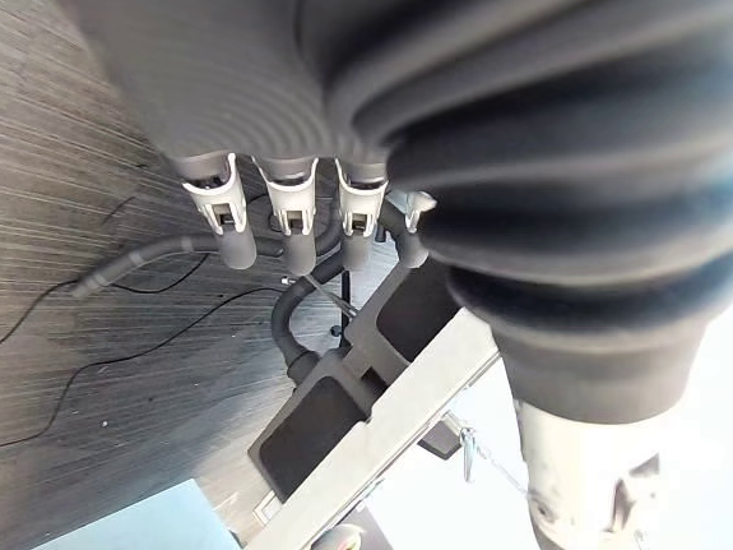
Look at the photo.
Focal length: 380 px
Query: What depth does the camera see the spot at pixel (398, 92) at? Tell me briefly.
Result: The spot at pixel (398, 92) sits about 6.4 centimetres away.
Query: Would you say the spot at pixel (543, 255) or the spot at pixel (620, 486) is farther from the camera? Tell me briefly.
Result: the spot at pixel (620, 486)
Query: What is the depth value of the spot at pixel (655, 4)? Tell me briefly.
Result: 4.4 centimetres or so.
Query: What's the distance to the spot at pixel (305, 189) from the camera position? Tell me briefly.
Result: 14.7 centimetres from the camera.
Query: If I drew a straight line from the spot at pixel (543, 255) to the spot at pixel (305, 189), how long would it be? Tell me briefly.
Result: About 10.2 centimetres.
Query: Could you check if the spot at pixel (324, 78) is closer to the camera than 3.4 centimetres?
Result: no
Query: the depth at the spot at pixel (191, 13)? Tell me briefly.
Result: I'd say 6.8 centimetres.
